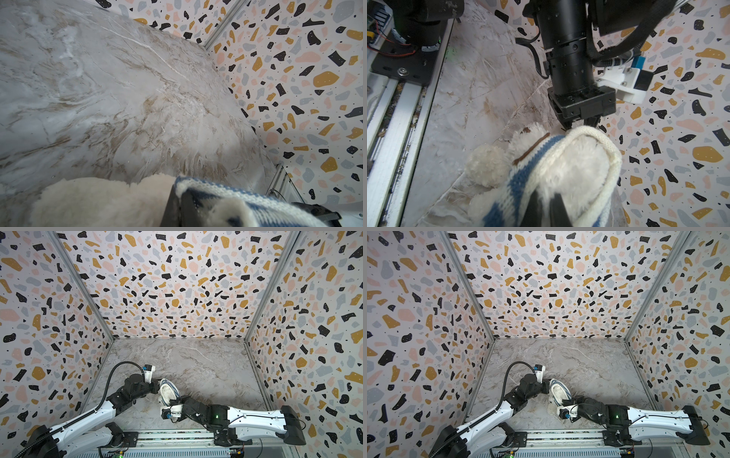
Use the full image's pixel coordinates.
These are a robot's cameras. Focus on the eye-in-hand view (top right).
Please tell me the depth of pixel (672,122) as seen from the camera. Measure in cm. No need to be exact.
54 centimetres

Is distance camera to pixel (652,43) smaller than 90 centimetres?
yes

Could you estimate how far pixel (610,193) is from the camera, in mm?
88 millimetres

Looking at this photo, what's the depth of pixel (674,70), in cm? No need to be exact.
56 centimetres

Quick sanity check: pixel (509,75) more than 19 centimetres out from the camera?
yes

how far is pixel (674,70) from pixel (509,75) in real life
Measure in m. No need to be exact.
0.70 metres

